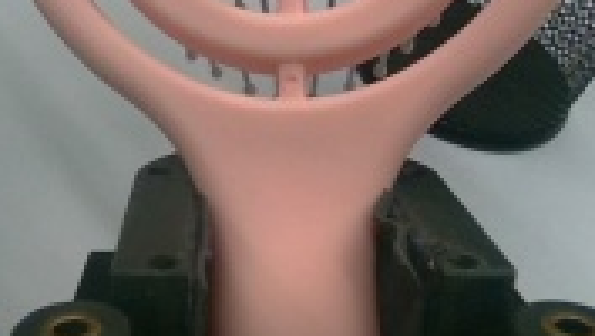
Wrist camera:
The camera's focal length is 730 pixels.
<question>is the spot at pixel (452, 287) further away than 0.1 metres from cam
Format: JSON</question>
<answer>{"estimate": false}</answer>
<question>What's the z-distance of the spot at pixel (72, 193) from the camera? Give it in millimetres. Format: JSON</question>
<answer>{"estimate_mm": 196}</answer>
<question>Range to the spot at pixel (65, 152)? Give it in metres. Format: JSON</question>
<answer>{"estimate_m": 0.205}</answer>
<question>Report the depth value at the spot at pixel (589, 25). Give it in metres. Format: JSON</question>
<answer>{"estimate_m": 0.225}</answer>
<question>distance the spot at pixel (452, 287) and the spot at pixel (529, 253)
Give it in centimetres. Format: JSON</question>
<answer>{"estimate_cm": 16.5}</answer>
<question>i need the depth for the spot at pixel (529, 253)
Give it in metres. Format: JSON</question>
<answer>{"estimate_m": 0.226}</answer>
